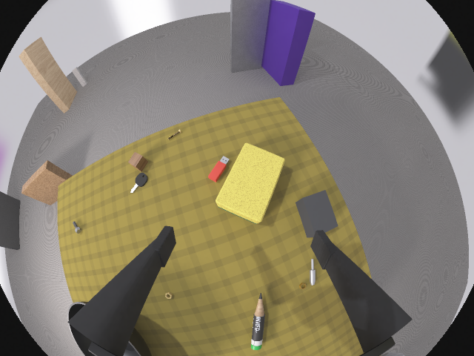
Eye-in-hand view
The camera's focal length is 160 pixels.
Measure the marker located at (x=258, y=326) to the nut located at (x=167, y=296), straight line. Report lengths in centimeters. Tell me briefly.
roughly 13.9 cm
Is the marker located at (x=258, y=326) less than 8.8 cm from the camera?
No.
How far is the block located at (x=316, y=213) from the key located at (x=140, y=181) in centimeters? Tell me briefly.
Roughly 28.8 cm.
How far does the camera sit from the block located at (x=316, y=213) in centimeters? Tell me briefly.
It's 20.8 cm away.
Estimate how far from the lens pixel (x=294, y=281) is. Report lengths in centimeters. Tell me briefly.
19.9 cm from the camera.
Please report the distance between the lens and the sponge located at (x=250, y=183). Report lengths in centimeters. Tell me briefly.
Looks like 21.7 cm.
Estimate depth: pixel (x=419, y=163). Report lengths in centimeters. Tell me briefly.
That's 103.6 cm.
Depth to the plug located at (x=218, y=169), please. Report lengths in centimeters. Tell me briefly.
25.1 cm or so.
